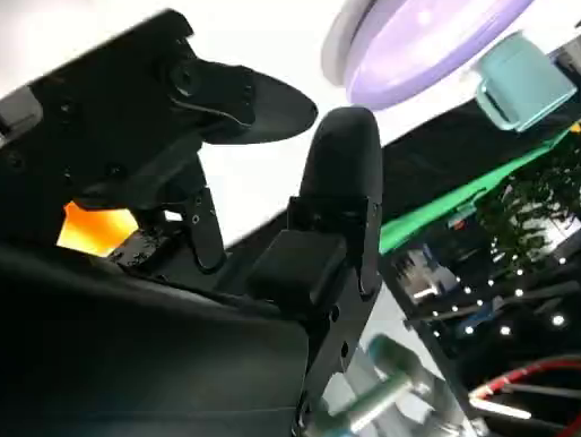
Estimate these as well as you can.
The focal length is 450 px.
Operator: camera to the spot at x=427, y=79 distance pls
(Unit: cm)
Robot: 40.1 cm
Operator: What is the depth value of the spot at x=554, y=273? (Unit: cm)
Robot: 429.3 cm
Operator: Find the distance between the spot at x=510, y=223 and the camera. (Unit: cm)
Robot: 394.2 cm
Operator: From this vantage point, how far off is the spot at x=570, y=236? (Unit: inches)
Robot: 157.1 in
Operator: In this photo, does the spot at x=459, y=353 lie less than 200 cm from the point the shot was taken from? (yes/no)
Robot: No
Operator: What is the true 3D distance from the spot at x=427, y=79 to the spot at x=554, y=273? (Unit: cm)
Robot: 468.9 cm
